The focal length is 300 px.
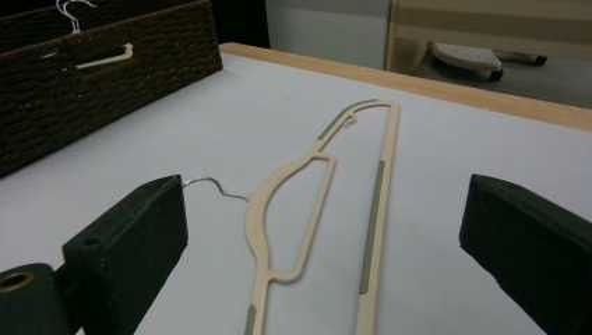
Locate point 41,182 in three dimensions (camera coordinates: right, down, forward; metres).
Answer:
(-0.296, 0.017, 0.351)

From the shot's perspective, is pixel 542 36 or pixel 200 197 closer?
pixel 200 197

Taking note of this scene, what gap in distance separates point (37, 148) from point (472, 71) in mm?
1964

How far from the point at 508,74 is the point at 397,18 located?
0.790 meters

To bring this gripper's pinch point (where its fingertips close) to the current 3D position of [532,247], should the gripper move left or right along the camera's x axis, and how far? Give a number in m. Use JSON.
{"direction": "right", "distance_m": 0.046}

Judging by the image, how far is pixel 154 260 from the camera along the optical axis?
2.94 inches

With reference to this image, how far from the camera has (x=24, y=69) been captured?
344mm

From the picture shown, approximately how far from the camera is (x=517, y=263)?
74mm

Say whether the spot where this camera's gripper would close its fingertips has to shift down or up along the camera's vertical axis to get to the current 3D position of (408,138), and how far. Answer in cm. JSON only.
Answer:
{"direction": "up", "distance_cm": 3.9}

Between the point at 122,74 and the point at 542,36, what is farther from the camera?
the point at 542,36

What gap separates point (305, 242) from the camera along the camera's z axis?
0.251m

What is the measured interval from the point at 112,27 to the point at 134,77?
0.070 m

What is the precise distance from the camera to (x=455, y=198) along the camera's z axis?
10.74 inches

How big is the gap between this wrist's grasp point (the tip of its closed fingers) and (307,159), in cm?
21.8

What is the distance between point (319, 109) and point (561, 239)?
36.6cm

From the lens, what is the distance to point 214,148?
1.213ft

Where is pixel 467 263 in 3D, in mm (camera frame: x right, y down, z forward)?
(128, 71, 225)

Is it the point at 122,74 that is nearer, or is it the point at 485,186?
the point at 485,186

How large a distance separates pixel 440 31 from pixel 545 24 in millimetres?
356

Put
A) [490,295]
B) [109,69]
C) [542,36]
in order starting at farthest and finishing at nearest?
1. [542,36]
2. [109,69]
3. [490,295]

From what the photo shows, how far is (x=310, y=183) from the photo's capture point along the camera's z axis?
0.306 metres

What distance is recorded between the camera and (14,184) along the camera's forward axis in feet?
1.156

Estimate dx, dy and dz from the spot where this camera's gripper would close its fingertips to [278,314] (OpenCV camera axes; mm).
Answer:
(-21, 96, 97)

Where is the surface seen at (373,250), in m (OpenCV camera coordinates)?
(0.060, 0.064, 0.235)

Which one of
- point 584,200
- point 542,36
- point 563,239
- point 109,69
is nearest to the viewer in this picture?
point 563,239

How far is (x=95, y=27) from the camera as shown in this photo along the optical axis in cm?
59.5

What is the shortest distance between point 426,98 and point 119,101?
0.434 metres
